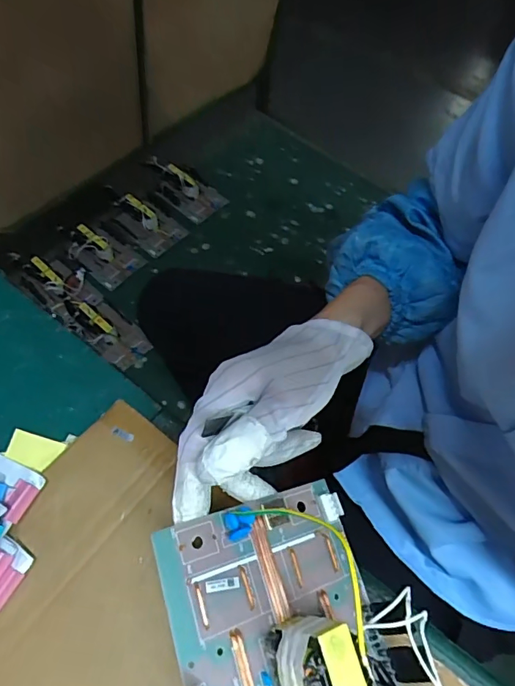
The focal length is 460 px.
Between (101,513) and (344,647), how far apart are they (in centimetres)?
19.2

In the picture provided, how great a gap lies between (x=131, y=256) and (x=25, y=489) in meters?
0.822

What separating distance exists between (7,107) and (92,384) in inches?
34.60

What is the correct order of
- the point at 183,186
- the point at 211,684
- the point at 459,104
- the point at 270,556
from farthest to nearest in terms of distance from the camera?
1. the point at 459,104
2. the point at 183,186
3. the point at 270,556
4. the point at 211,684

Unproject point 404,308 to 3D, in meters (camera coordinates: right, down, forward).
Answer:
(0.112, -0.026, 0.349)

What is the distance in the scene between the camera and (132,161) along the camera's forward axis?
113.4 centimetres

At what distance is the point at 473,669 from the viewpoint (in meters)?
0.289

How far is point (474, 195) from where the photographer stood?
0.955ft

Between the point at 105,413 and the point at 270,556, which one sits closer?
the point at 270,556

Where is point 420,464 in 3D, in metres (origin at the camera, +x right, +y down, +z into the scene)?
(0.140, 0.105, 0.395)

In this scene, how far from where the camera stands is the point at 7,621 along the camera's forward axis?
28.5cm

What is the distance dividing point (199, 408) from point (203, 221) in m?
0.954

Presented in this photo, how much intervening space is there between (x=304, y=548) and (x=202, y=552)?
0.196 ft

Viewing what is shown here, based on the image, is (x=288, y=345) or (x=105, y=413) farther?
(x=105, y=413)

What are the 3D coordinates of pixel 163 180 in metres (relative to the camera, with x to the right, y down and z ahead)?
(-0.238, -0.412, 1.163)

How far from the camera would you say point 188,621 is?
226 mm

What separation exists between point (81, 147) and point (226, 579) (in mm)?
1098

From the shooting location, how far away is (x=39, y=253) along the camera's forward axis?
3.524 feet

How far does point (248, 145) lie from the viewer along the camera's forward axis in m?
1.251

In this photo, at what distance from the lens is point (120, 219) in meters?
1.113

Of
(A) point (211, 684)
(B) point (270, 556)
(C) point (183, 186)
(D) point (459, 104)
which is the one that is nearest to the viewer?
(A) point (211, 684)

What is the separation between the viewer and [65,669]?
274mm

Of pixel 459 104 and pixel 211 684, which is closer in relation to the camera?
pixel 211 684
